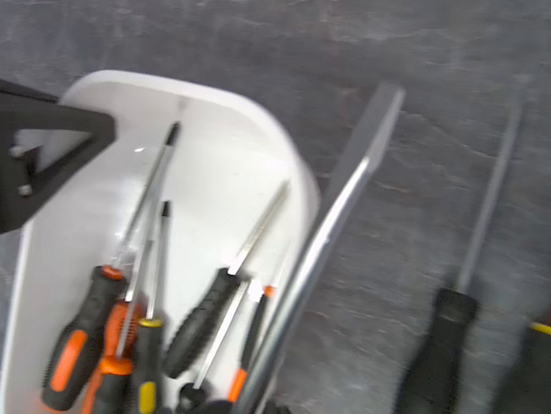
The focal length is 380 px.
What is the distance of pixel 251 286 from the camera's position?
23.4 centimetres

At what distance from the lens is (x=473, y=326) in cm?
21.9

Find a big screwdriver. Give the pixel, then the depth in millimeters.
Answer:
(329, 232), 71 millimeters

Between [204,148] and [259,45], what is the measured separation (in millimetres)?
94

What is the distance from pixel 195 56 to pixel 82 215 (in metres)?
0.144

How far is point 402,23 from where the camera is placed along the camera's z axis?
0.257 meters

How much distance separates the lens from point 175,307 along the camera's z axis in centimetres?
24.5

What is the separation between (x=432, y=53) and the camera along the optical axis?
0.249 metres

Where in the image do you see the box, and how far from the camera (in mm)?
(47, 298), 222 mm

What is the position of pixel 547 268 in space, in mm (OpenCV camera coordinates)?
(134, 29, 216)

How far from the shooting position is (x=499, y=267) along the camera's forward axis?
0.221m

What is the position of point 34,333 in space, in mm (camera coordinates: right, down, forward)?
(-154, 75, 220)

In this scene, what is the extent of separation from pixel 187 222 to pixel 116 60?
168 millimetres

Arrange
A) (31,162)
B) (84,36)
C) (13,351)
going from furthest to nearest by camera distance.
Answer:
(84,36) > (13,351) > (31,162)

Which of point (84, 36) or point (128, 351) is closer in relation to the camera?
point (128, 351)

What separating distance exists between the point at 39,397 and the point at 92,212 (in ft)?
0.385

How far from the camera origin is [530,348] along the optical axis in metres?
0.199

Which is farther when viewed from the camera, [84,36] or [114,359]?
[84,36]

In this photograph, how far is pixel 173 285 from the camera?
0.809 feet
